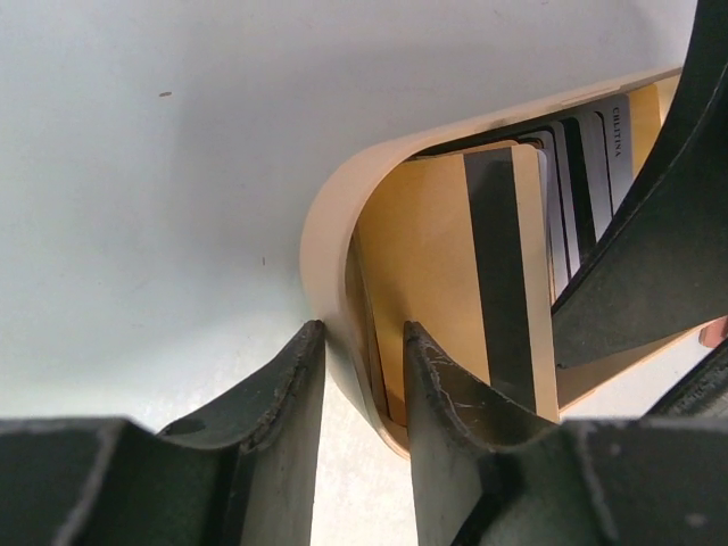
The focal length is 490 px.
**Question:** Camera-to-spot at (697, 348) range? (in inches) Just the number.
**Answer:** 10.7

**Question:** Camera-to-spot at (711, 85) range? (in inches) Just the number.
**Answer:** 4.8

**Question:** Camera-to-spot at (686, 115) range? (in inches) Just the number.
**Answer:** 5.0

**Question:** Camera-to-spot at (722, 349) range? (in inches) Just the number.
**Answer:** 3.7

